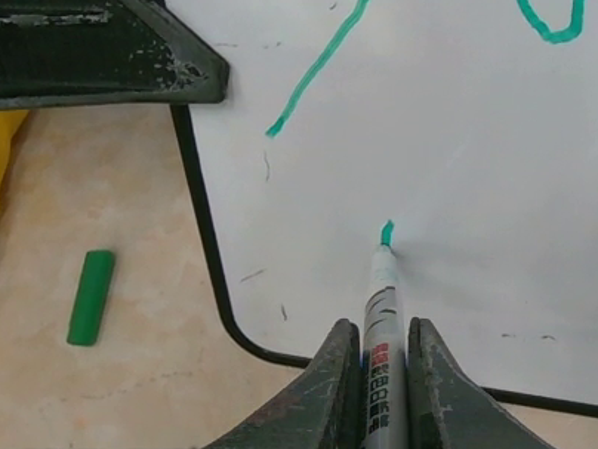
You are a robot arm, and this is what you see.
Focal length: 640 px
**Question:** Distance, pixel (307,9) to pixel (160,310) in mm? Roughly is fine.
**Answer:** 163 millimeters

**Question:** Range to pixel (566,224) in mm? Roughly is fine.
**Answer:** 174 millimeters

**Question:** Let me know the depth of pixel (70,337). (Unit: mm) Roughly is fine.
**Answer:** 291 millimeters

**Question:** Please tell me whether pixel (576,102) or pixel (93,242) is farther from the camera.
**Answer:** Pixel (93,242)

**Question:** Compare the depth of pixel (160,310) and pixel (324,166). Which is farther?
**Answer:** Pixel (160,310)

